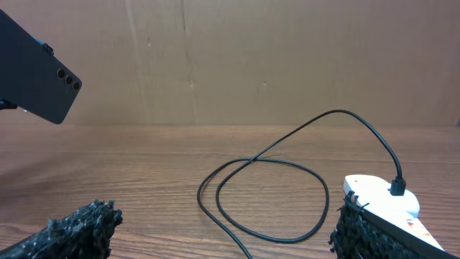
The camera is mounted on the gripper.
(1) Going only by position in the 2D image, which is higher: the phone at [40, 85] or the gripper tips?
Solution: the phone at [40, 85]
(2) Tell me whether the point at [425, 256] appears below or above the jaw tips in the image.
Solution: below
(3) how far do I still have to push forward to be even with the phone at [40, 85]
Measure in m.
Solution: 0.215
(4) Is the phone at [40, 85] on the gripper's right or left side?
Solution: left
